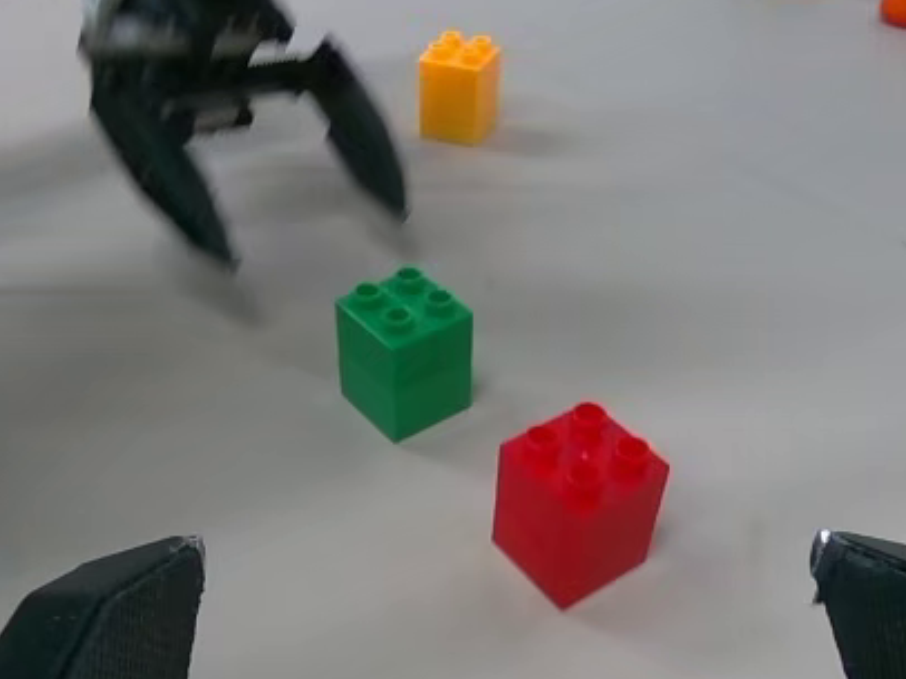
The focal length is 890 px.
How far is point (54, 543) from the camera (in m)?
0.239
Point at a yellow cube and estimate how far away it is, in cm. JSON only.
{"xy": [460, 85], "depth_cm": 39.7}
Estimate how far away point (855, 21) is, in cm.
57.0
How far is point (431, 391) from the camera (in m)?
0.265
